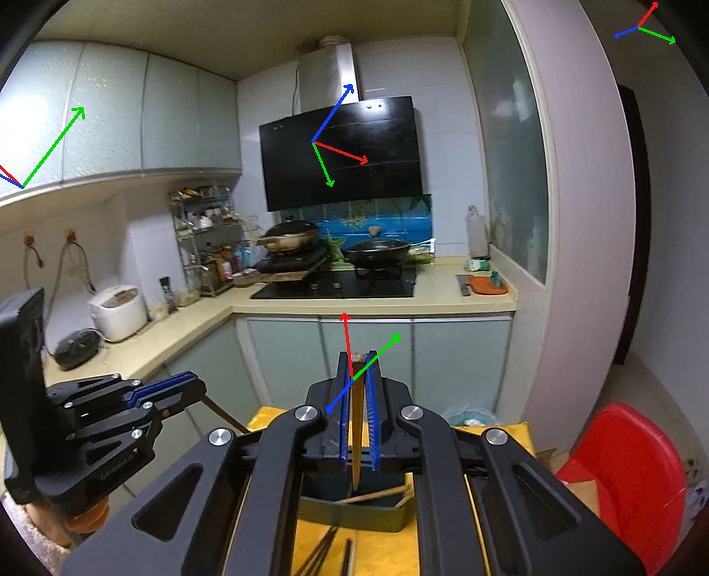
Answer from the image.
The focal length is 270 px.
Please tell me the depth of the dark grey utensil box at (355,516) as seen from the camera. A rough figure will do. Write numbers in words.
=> Three hundred one millimetres
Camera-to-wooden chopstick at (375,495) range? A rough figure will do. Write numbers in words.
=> Two hundred forty millimetres
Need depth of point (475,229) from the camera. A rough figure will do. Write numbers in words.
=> One thousand two hundred thirteen millimetres
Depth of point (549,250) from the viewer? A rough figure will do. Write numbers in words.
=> Five hundred sixty-two millimetres
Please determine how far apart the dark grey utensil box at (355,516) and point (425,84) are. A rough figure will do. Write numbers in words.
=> One thousand six hundred eighty-six millimetres
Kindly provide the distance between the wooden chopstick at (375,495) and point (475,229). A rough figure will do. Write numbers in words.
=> One thousand two hundred forty-eight millimetres
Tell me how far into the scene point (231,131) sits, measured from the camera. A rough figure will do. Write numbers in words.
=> One thousand three hundred forty-one millimetres
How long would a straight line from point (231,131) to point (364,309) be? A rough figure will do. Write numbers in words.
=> One thousand three hundred sixty-three millimetres
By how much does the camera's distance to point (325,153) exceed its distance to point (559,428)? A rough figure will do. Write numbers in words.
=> Five hundred fifty-three millimetres
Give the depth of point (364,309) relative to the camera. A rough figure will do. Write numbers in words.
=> One thousand four millimetres
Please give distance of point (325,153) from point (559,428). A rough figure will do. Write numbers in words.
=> One thousand five hundred seventy-eight millimetres
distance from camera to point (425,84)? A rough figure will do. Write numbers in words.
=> One thousand ninety-seven millimetres
